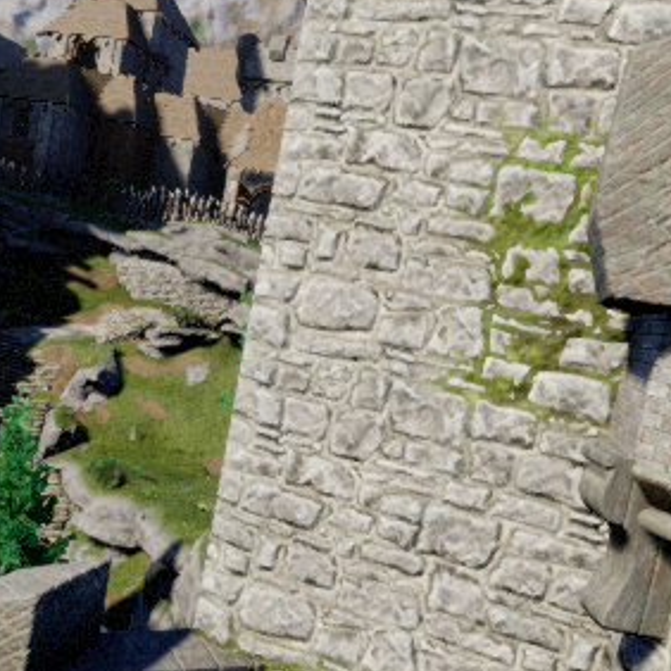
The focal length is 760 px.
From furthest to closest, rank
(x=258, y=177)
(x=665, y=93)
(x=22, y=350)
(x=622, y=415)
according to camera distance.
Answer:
(x=258, y=177) > (x=22, y=350) > (x=622, y=415) > (x=665, y=93)

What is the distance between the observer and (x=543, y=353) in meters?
7.91

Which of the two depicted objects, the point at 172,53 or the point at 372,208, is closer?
the point at 372,208

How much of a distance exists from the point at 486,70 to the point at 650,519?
4740 millimetres

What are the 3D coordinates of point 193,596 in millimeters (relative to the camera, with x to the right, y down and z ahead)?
(-3691, 6761, 19142)

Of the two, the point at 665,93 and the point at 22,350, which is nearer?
the point at 665,93

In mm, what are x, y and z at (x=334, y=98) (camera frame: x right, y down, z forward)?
(-36, -2565, 8512)

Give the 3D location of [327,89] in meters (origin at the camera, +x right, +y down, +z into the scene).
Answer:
(-0.11, -2.67, 8.53)

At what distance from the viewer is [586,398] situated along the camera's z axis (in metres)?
7.80

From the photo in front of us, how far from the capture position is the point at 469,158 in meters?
8.13

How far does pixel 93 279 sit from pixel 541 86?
37.8 metres

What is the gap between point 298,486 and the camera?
8.59 meters

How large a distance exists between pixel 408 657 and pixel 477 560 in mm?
1368

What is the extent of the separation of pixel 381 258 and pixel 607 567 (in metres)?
3.83

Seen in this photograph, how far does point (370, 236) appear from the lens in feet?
27.5

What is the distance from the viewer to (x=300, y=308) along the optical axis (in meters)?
8.60

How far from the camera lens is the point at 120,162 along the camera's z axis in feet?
162

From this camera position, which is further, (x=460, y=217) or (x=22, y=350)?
(x=22, y=350)

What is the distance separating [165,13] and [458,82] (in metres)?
54.5

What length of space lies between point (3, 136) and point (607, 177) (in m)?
49.7

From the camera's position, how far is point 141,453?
100ft

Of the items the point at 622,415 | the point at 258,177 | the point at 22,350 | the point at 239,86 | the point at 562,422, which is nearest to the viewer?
the point at 622,415

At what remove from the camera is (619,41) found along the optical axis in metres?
7.77
